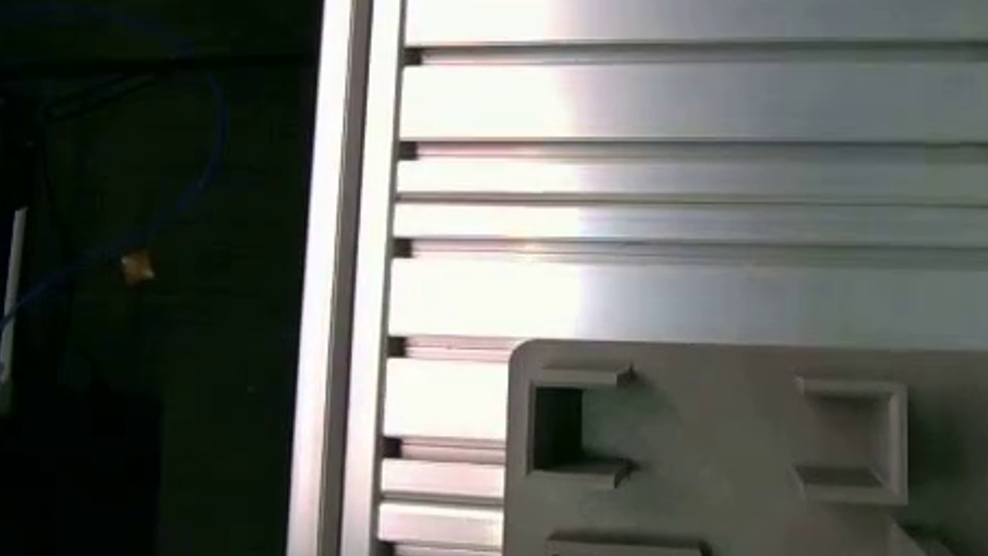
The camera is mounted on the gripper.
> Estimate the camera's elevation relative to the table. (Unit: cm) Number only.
32.7
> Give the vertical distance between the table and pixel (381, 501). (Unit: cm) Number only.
0.0
